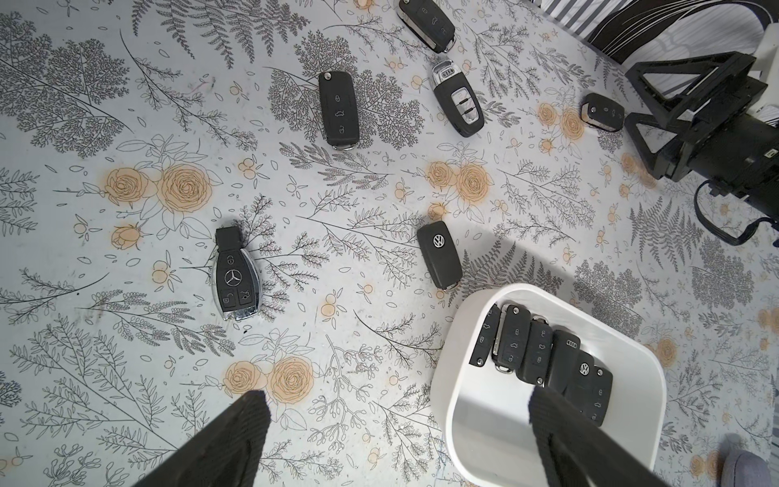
[request] Taking depth into account, what's the distance between the car key at (336, 87) and the storage box at (480, 398)? Measure in m. Just the number.
[reply] 0.334
[request] Estimate the car key at (336, 87)'s real width, not how big it looks in the image. Measure in m. Just the number.
[reply] 0.034
[request] Which sits in front relative to the camera, the car key at (336, 87) or the storage box at (480, 398)?
[reply] car key
